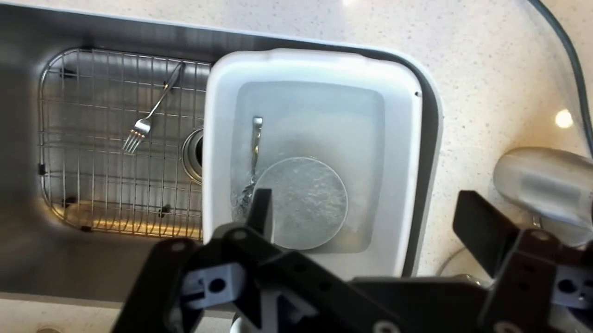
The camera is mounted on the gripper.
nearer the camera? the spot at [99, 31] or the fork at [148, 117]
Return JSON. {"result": "spot at [99, 31]"}
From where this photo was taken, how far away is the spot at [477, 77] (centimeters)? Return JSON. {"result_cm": 45.5}
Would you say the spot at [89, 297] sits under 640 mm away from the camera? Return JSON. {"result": true}
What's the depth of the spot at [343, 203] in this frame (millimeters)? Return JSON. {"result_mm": 636}
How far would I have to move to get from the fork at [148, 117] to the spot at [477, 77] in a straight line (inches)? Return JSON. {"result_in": 22.6}
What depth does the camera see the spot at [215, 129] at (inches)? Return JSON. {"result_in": 19.7}
